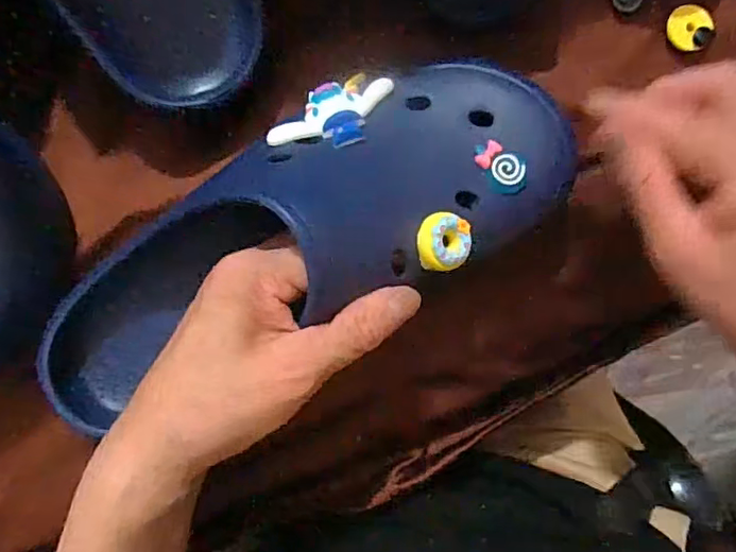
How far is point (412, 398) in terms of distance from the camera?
320 mm

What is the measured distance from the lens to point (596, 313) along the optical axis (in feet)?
1.06

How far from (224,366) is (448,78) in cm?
15.8

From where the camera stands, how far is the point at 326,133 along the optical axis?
26.1cm

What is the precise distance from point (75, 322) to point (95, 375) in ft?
0.09

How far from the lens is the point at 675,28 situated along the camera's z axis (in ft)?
1.08

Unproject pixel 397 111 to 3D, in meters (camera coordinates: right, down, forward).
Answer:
(0.013, -0.072, 0.270)

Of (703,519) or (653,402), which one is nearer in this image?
(703,519)

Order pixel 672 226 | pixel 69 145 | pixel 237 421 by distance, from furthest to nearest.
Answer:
pixel 69 145 > pixel 672 226 > pixel 237 421

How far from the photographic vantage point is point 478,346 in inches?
12.54

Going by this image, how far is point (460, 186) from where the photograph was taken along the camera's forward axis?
275mm

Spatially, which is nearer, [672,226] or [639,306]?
[672,226]

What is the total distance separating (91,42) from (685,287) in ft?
0.90

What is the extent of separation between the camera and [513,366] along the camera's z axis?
0.33 metres

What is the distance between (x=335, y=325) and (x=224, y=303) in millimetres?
42

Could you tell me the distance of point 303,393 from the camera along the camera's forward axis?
0.735ft

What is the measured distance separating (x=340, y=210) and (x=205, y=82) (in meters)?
0.10

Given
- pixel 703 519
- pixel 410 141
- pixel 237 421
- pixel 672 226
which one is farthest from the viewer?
pixel 703 519

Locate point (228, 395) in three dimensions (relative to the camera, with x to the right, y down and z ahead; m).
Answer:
(-0.049, 0.042, 0.218)

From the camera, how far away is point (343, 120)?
259 millimetres

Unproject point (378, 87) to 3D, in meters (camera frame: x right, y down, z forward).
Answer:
(0.005, -0.083, 0.271)

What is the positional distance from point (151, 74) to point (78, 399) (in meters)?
0.15

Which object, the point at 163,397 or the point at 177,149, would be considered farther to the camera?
the point at 177,149
